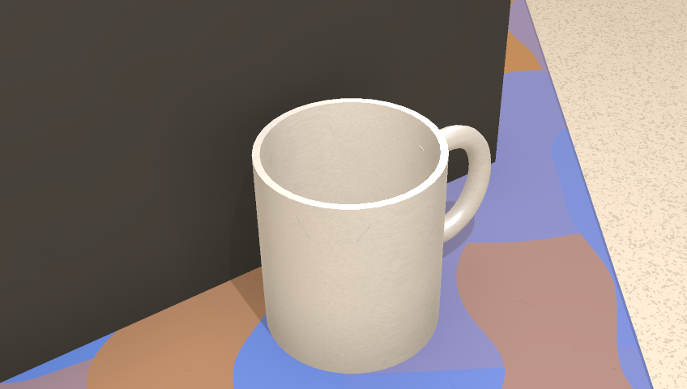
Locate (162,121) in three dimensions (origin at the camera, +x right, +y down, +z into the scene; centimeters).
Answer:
(-7.1, -2.9, 37.4)

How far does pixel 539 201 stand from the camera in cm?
48.4

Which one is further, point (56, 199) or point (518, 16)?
point (518, 16)

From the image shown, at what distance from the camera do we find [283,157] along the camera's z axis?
401mm

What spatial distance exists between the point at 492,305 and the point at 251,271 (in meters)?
0.11

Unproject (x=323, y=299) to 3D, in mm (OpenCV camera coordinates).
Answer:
(-8, 41, 371)

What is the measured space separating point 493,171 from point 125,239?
0.21 meters

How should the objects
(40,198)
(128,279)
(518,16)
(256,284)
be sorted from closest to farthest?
(40,198)
(128,279)
(256,284)
(518,16)

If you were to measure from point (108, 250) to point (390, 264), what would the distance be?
0.386 feet

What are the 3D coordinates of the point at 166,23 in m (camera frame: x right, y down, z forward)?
(-0.065, -0.063, 0.354)

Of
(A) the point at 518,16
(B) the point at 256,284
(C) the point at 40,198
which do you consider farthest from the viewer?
(A) the point at 518,16

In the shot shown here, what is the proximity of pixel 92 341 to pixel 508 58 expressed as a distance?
0.32m

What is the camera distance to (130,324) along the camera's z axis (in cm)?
41.8

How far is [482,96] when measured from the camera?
1.572 feet

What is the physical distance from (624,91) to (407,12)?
1.59m

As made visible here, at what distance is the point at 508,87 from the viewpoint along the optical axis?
0.57 meters

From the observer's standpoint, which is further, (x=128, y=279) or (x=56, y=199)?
(x=128, y=279)

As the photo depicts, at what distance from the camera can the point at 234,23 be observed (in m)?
0.37

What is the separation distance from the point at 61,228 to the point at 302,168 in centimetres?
10.4

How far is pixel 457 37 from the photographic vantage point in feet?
1.47

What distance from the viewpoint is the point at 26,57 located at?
12.93 inches

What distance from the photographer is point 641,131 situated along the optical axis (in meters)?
1.80

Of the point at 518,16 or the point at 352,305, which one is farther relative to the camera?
the point at 518,16
